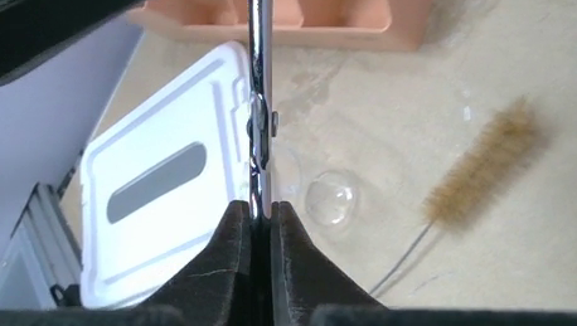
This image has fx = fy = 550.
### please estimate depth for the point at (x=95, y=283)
59.1 centimeters.

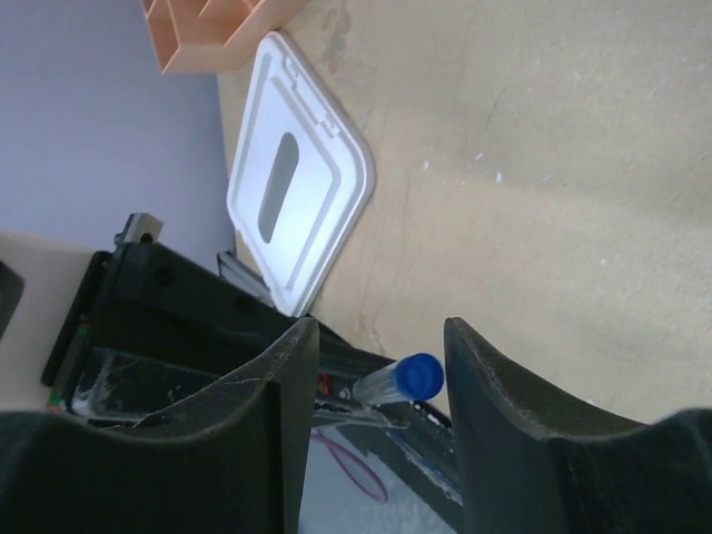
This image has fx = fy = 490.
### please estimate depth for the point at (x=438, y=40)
34.1 centimeters.

